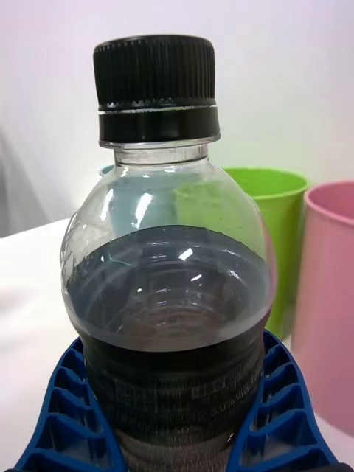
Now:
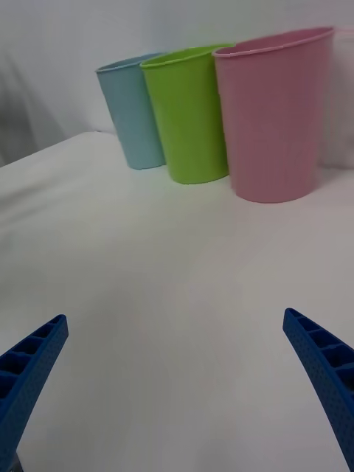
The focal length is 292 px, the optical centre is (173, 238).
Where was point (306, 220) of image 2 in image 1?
out of view
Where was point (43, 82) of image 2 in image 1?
[30, 156]
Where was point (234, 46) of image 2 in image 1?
[323, 188]
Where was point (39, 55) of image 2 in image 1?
[32, 130]
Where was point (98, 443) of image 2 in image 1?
out of view
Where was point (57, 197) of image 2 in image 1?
[10, 339]
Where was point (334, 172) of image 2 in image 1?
out of view
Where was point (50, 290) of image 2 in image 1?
out of view
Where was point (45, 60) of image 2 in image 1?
[38, 135]
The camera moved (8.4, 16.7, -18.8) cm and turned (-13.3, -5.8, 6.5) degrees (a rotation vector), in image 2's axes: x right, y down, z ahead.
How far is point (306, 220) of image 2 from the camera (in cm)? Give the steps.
Match in image 1: out of view, so can't triangulate
Estimated depth ≈ 42.2 cm
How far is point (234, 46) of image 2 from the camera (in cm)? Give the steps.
Match in image 1: (323, 188)
Lens distortion: too large to triangulate
Estimated depth ≈ 46.0 cm
